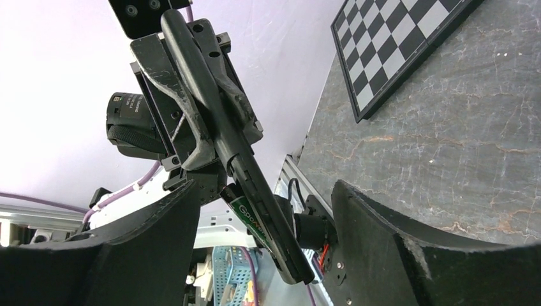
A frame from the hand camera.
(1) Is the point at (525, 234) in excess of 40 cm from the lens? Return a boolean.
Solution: False
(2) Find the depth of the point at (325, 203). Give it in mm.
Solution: 550 mm.
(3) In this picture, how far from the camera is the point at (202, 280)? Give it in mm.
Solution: 1384 mm.
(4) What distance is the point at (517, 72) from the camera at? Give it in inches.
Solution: 10.5 in.
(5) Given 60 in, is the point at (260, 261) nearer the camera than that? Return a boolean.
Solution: True
